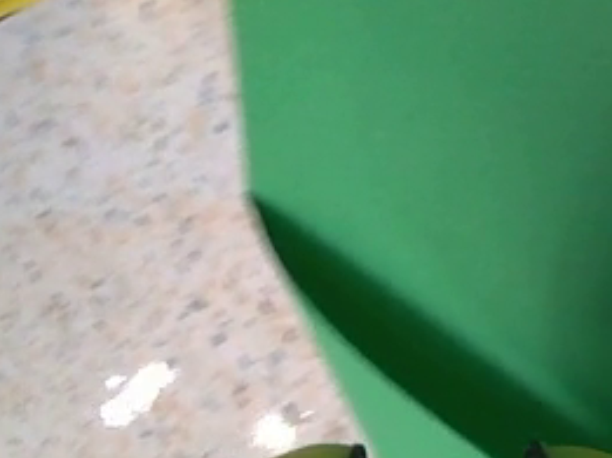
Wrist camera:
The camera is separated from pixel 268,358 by 17.2 centimetres.
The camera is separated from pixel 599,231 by 11.1 centimetres.
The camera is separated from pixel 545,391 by 12.4 centimetres.
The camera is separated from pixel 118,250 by 20.0 centimetres.
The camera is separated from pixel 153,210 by 18.7 centimetres.
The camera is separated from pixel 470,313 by 13.1 centimetres.
